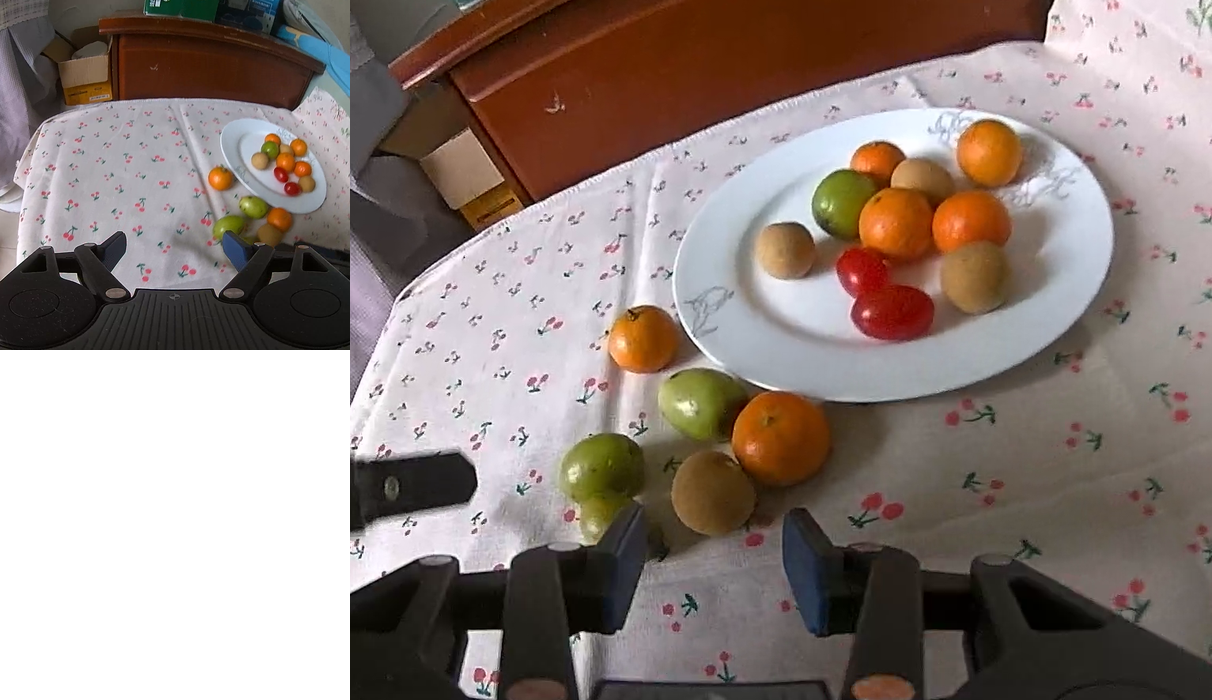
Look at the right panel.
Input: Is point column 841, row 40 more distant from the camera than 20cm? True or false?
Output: True.
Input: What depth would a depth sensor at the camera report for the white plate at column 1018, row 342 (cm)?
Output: Around 19.6cm.
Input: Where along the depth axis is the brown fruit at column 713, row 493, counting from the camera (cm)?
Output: Around 18.4cm.
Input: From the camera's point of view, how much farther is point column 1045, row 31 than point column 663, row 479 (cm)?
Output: Around 14.2cm.
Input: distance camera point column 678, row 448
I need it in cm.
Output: Around 22.7cm.
